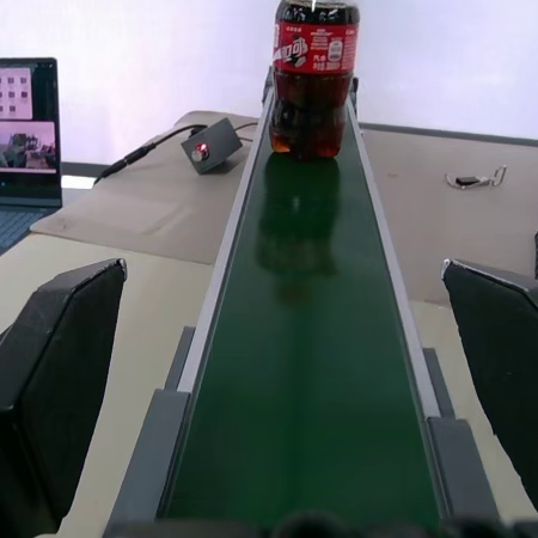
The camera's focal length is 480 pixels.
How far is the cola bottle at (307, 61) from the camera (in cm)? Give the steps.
Actual size ≈ 5.7 cm
Edges: (273, 58), (354, 65)
Size in the image = √((354 − 273)² + (65 − 58)²) = 81 px
Distance from the camera = focal length × actual size / size in the image = 480 × 5.7 / 81 = 33.8 cm
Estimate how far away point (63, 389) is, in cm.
7.0
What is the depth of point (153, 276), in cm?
36.7
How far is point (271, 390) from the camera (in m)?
0.167
